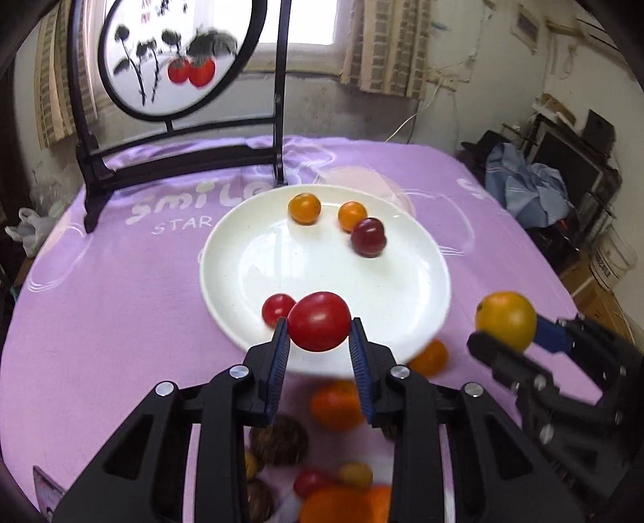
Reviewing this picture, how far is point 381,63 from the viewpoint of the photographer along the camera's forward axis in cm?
58.5

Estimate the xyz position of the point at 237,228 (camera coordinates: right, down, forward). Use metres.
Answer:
(-0.094, -0.043, 0.275)

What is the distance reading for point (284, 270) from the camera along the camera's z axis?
0.261m

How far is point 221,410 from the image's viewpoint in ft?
0.196

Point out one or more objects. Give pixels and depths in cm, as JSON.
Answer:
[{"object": "dark red plum", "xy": [368, 237], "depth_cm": 26.6}, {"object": "small red tomato", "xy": [277, 307], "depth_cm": 19.7}, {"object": "white plate", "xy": [250, 257], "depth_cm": 26.7}]

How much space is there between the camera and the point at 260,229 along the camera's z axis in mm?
293

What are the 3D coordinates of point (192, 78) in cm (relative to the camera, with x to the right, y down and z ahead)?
(-16.8, -24.9, 22.8)

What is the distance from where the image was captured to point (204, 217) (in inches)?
11.94

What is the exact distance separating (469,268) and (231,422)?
1.071ft

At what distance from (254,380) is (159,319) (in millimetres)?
188

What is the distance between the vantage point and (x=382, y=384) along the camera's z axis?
75 mm

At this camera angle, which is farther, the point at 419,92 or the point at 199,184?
the point at 419,92

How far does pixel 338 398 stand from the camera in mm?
154

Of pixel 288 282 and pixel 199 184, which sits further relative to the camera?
pixel 199 184

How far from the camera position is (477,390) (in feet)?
0.204

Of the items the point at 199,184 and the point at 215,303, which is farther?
the point at 199,184

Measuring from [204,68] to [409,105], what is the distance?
984 mm

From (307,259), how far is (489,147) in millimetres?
1100
